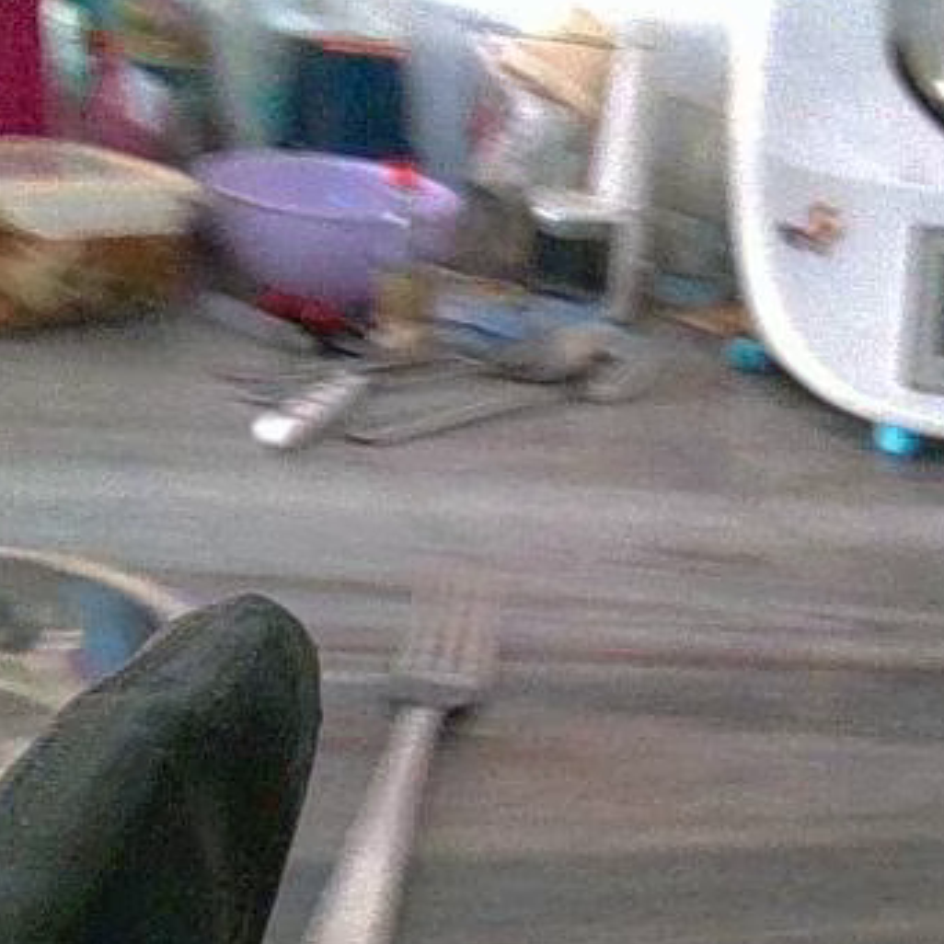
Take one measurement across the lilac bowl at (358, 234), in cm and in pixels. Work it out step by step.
Real span ≈ 12.1 cm
Edge pixels: (210, 205), (448, 253)
Span in the image = sqrt((448 - 210)^2 + (253 - 205)^2) = 243 px
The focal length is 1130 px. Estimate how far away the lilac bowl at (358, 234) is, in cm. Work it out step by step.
Depth = focal length * real span / span in the image = 1130 * 12.1 / 243 = 56.3 cm
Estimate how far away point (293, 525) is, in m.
0.36
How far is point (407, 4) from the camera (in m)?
0.68
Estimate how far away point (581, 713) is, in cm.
28.4
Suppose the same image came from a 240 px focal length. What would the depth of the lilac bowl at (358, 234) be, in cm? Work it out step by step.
Depth = focal length * real span / span in the image = 240 * 12.1 / 243 = 12.0 cm
